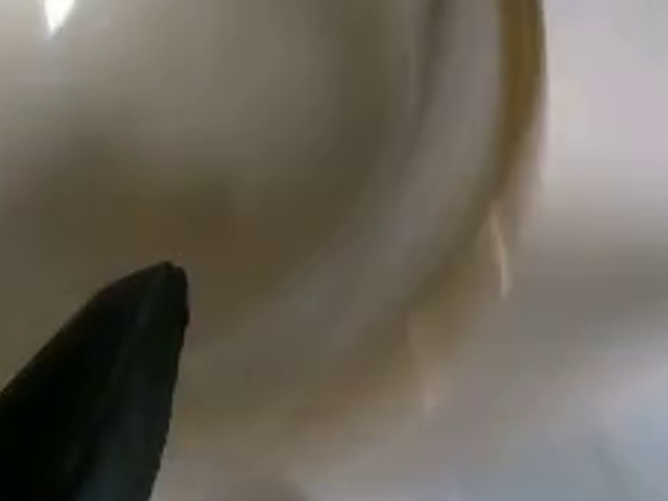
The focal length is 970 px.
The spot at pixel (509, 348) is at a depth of 48.6 centimeters.
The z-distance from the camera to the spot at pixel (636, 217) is 45.4 centimeters.
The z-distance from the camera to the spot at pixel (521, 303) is 48.1 centimeters.
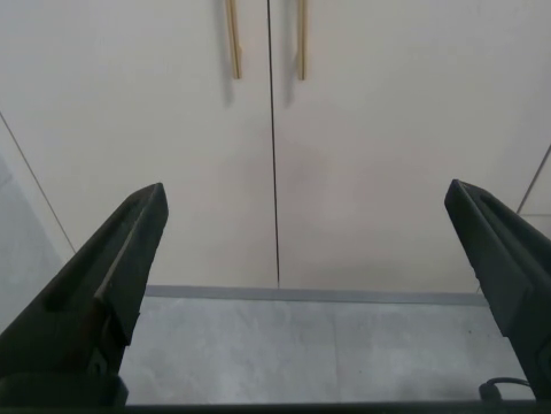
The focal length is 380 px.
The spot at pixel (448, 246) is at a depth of 71.1 centimeters.
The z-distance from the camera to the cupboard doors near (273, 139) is 56.4 centimeters.
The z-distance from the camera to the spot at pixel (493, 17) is 44.4 centimeters.
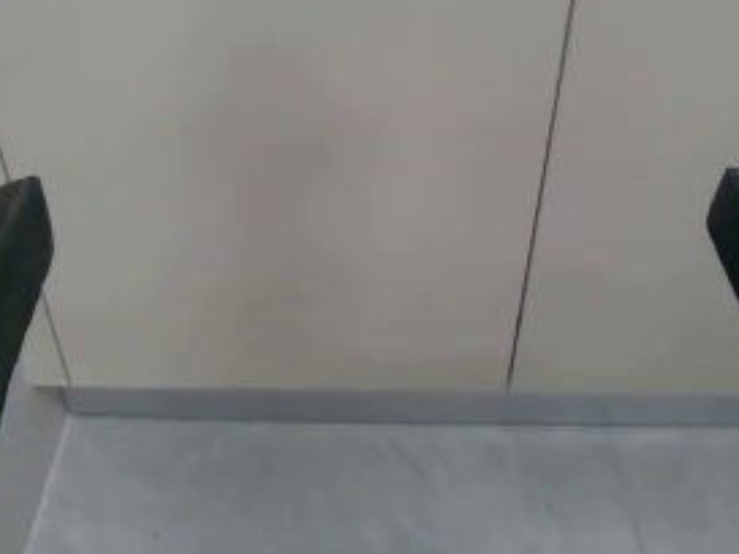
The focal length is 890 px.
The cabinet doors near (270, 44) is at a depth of 58.5 centimeters.
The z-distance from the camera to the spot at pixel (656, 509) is 86.9 centimeters.
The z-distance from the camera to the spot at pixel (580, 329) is 79.8 centimeters.
